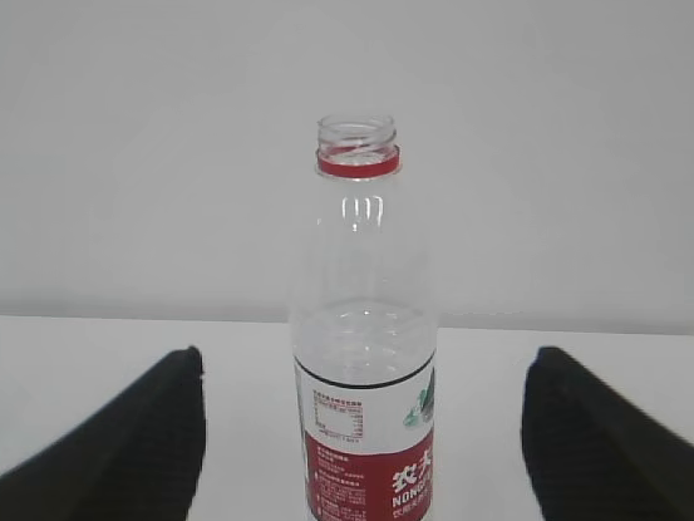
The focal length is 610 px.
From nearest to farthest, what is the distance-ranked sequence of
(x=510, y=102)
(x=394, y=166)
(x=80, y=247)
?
1. (x=394, y=166)
2. (x=510, y=102)
3. (x=80, y=247)

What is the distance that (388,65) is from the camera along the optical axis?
1.392ft

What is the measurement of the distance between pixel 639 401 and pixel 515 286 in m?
0.125

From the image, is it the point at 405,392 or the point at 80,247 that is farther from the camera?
the point at 80,247

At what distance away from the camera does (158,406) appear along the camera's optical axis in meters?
0.098

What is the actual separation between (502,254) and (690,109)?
163mm

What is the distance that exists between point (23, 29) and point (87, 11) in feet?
0.170

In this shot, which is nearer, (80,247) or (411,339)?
(411,339)

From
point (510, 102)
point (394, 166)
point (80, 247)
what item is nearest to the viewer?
point (394, 166)

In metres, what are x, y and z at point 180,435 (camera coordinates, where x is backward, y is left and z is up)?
(-0.106, 0.028, -0.029)

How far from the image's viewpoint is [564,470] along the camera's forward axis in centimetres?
9.9

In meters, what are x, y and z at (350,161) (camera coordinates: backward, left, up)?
(-0.220, -0.001, 0.036)

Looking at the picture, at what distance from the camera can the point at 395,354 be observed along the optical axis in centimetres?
24.3

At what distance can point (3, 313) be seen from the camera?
568 millimetres

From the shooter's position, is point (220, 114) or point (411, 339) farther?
point (220, 114)

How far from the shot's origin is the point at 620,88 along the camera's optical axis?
413mm

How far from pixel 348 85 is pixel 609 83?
0.585 feet

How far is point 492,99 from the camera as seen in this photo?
426 millimetres

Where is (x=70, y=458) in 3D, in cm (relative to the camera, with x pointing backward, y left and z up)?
(-8.1, 3.5, -2.5)

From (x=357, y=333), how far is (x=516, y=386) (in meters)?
0.226

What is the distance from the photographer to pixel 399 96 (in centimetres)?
43.3

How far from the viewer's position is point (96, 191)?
49.9 centimetres

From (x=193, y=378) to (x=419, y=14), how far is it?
1.163 feet
